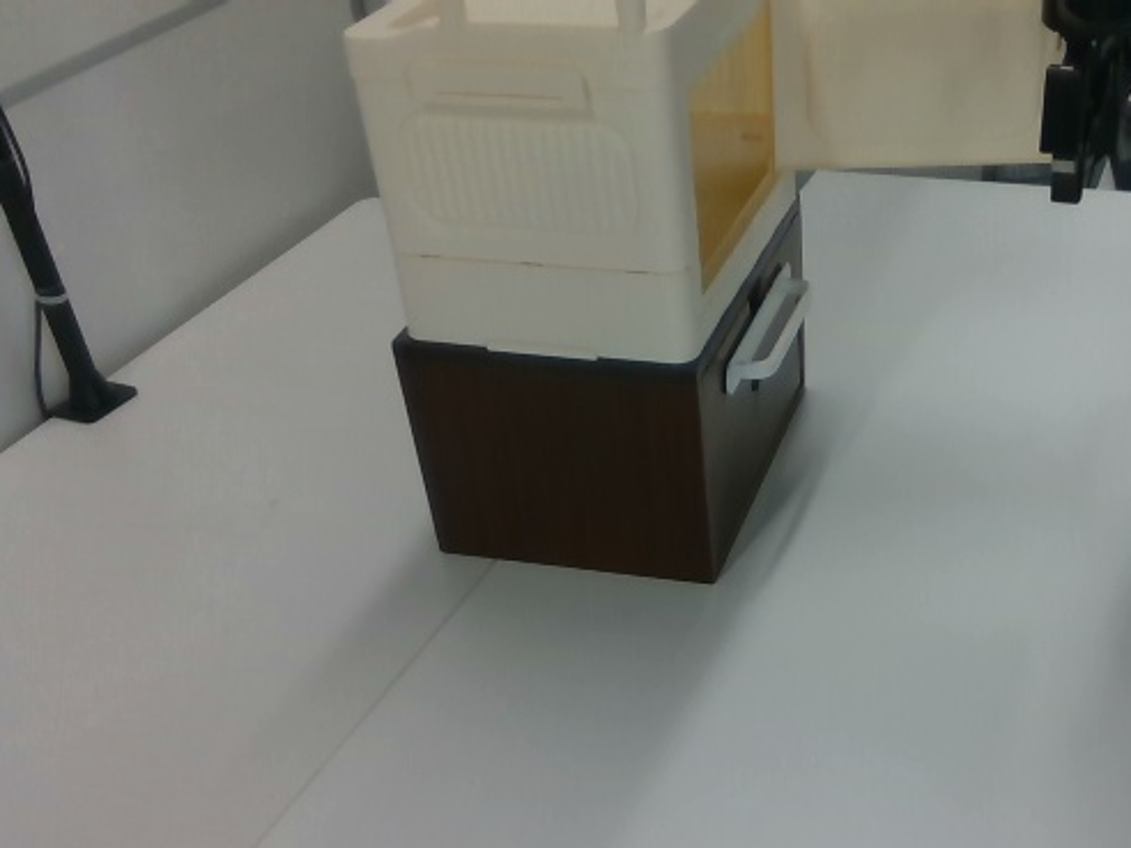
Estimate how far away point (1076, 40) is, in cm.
96.7
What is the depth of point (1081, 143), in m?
0.990
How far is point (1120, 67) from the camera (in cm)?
101.3
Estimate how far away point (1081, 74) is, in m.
0.951
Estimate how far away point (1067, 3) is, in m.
0.957
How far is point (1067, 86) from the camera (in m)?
0.957
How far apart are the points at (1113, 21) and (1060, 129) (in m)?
0.079
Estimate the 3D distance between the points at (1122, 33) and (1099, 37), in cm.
1.6
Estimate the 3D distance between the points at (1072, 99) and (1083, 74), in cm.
1.8
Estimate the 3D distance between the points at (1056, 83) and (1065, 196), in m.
0.088
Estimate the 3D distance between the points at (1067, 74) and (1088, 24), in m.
0.039
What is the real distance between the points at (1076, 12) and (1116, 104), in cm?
12.6
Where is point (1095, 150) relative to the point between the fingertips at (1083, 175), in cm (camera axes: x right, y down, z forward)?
1.6, -2.8, 3.0
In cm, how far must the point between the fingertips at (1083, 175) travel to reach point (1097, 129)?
4.7
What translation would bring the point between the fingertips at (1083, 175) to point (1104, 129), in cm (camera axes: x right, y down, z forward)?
2.0, -4.0, 1.7
